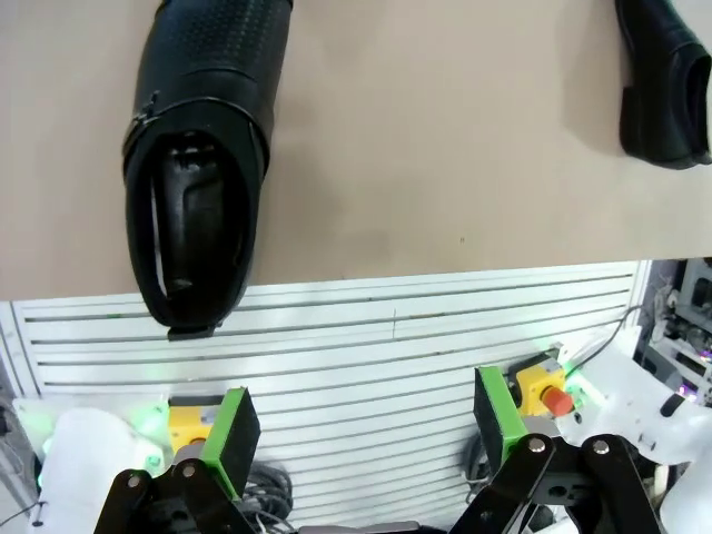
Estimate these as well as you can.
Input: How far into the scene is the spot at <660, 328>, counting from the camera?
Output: 1925 millimetres.
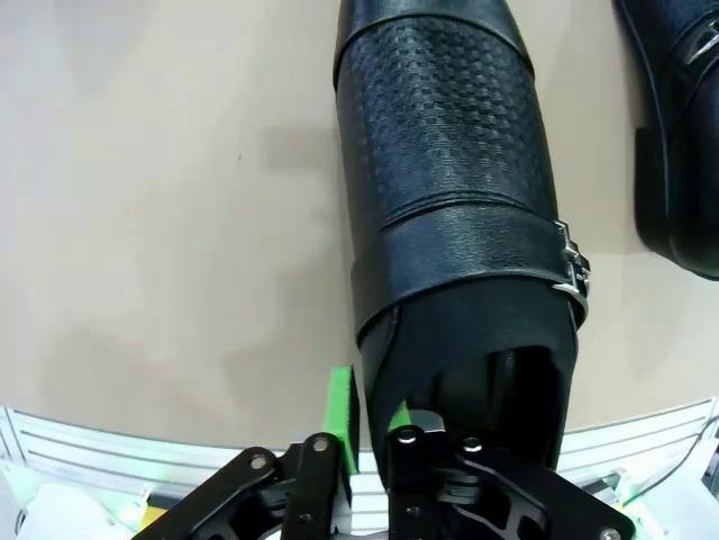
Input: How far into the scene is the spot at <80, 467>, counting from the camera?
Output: 358 millimetres.
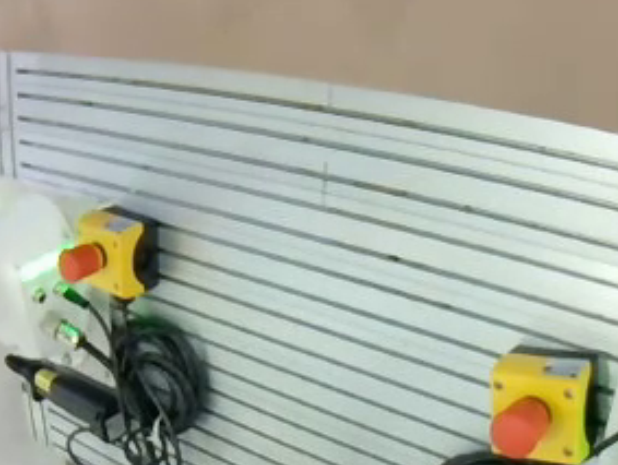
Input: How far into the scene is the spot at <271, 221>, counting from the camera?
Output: 767 millimetres.
